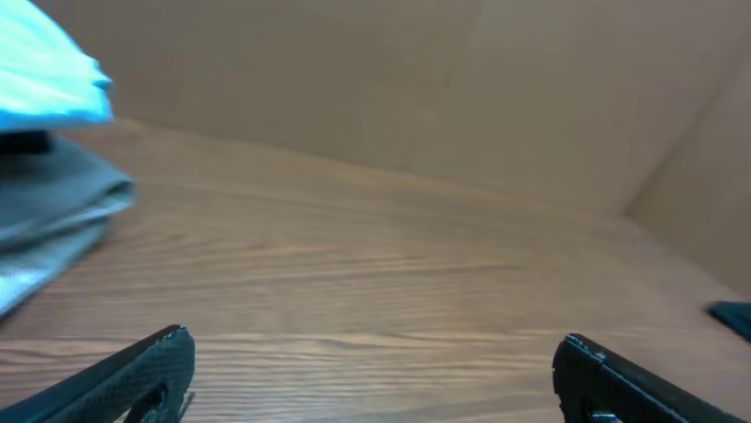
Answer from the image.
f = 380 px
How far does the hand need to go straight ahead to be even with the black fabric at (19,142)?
0.185m

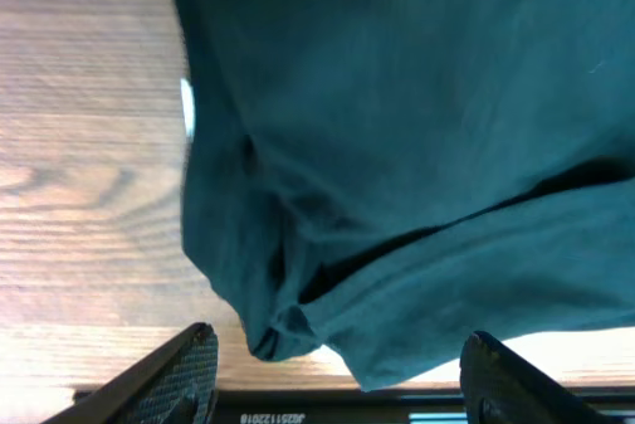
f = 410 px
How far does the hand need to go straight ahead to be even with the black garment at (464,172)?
0.100m

